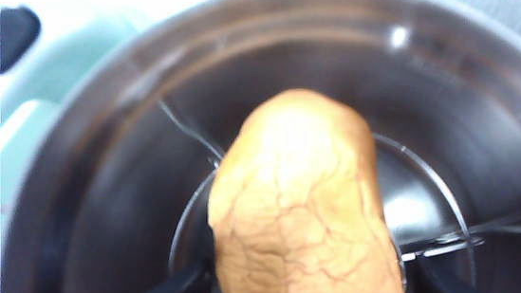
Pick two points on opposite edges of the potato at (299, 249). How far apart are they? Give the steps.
Real size ~ 4.5 cm
Opposite edges: (215, 267), (388, 231)
Apparent size = sqrt((388 - 215)**2 + (267 - 231)**2) = 177 px
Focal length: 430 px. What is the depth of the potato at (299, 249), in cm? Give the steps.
Distance = focal length * real size / apparent size = 430 * 4.5 / 177 = 10.9 cm
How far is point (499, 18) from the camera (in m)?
0.253
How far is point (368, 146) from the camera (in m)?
0.114
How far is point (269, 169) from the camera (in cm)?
10.6
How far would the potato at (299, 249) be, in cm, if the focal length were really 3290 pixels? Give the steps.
Distance = focal length * real size / apparent size = 3290 * 4.5 / 177 = 83.6 cm
